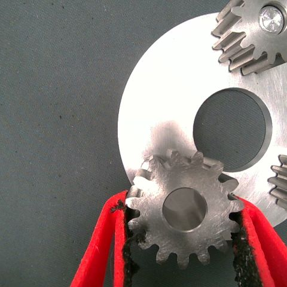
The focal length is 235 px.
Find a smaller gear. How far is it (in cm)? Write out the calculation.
Pixel: (184, 209)
Edges: (157, 262), (205, 163)
Span in pixels = sqrt((205 - 157)^2 + (262 - 163)^2) = 110 px
Real span ≈ 3.8 cm
Distance from the camera = focal length * real span / span in pixels = 235 * 3.8 / 110 = 8.1 cm
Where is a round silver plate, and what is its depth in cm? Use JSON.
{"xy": [159, 102], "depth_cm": 13.7}
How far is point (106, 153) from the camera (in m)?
0.140
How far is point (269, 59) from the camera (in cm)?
11.3
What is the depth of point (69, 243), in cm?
14.3
